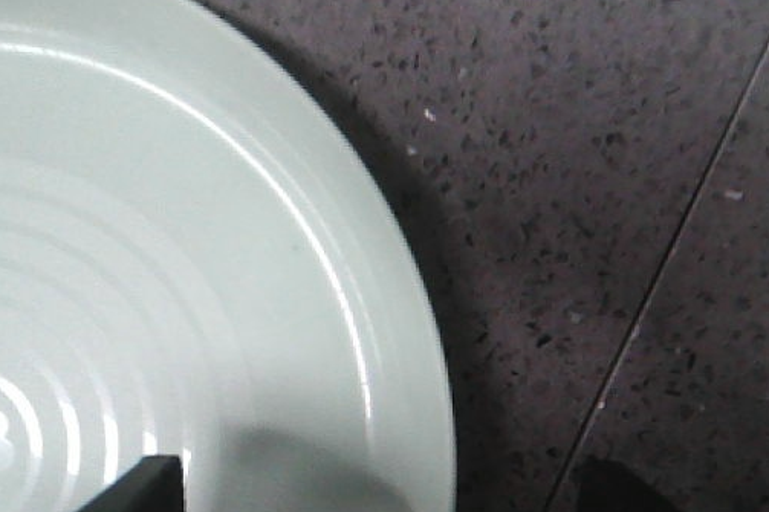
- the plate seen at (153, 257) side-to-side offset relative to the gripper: left by 4.7 cm
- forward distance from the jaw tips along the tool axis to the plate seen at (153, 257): 4.9 cm
